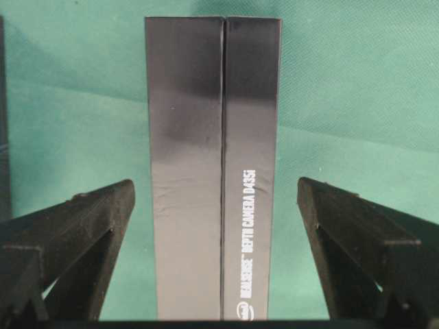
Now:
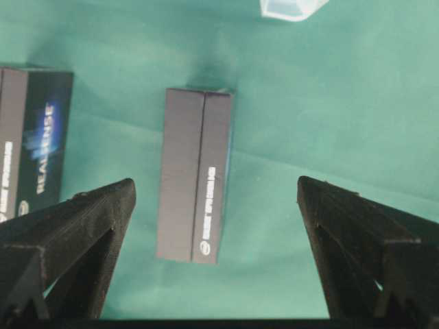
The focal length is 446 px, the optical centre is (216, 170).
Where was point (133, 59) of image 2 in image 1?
out of view
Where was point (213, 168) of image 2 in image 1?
[252, 173]
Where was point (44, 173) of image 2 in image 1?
out of view
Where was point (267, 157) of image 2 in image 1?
[335, 133]
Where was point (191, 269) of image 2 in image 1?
hidden
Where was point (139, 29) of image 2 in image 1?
out of view
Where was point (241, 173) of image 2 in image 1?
[292, 162]
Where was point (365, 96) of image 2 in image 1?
out of view
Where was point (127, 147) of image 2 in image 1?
[103, 131]
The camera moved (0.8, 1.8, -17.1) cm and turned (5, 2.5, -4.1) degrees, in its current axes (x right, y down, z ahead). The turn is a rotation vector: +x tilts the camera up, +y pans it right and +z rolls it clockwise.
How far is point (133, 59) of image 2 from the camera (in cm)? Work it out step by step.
In image 1: out of view, so can't triangulate
Depth ≈ 42.5 cm
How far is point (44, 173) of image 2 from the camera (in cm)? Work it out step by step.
In image 1: out of view, so can't triangulate
Depth ≈ 41.4 cm
